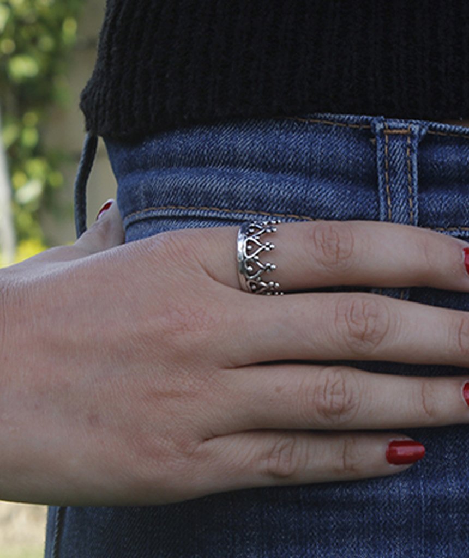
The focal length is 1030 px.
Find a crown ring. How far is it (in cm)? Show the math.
Location: (253, 257)
Opposite edges: (254, 221), (257, 294)
Apparent size = sqrt((257 - 254)^2 + (294 - 221)^2) = 73 px
Real size: about 2.0 cm
Distance = focal length * real size / apparent size = 1030 * 2.0 / 73 = 28.2 cm
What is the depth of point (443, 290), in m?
0.29
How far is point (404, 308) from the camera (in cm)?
28.1
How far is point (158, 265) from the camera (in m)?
0.28
